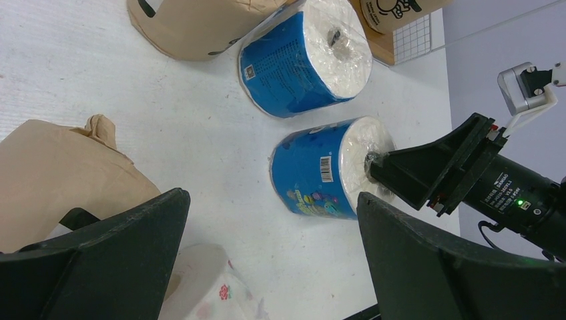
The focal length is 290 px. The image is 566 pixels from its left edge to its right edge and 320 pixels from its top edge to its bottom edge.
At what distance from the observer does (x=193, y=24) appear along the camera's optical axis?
231 millimetres

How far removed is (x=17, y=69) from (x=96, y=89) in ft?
0.163

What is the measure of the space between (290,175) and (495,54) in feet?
2.234

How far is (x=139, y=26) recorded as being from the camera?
0.258 metres

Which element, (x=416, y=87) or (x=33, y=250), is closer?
(x=33, y=250)

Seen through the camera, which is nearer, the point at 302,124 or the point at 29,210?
the point at 29,210

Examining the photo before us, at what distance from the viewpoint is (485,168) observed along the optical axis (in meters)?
0.245

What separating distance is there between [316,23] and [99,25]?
0.189 metres

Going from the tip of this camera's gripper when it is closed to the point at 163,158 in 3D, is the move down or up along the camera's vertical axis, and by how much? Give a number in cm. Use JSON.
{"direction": "up", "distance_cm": 2.2}

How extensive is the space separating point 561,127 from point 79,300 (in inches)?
32.50

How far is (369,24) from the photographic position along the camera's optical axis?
1.592 feet

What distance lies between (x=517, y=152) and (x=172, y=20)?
0.752 metres

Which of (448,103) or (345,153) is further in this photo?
(448,103)

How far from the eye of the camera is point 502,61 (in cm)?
67.4

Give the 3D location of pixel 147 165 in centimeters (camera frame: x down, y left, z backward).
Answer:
(0.1, 12.1, -26.0)

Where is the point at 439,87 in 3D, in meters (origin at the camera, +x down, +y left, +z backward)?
(-0.185, -0.381, -0.690)

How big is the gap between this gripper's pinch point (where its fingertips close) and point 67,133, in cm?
11.4

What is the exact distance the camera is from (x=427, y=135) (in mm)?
626

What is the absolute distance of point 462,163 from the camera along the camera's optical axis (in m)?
0.251

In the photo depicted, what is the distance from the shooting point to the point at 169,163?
0.273 m

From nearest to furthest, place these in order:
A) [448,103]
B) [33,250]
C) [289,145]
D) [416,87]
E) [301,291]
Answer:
1. [33,250]
2. [289,145]
3. [301,291]
4. [416,87]
5. [448,103]

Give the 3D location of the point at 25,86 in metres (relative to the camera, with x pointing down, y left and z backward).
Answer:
(-0.057, 0.189, -0.211)

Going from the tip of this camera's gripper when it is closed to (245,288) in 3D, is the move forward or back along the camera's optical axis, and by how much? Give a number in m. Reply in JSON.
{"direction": "forward", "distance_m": 0.058}

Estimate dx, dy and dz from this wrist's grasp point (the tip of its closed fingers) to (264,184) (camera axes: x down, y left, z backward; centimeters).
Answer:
(0.7, 1.4, -19.0)

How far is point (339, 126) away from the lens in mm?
293

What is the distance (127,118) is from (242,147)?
119 millimetres

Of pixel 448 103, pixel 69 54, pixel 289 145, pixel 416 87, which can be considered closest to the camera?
pixel 69 54
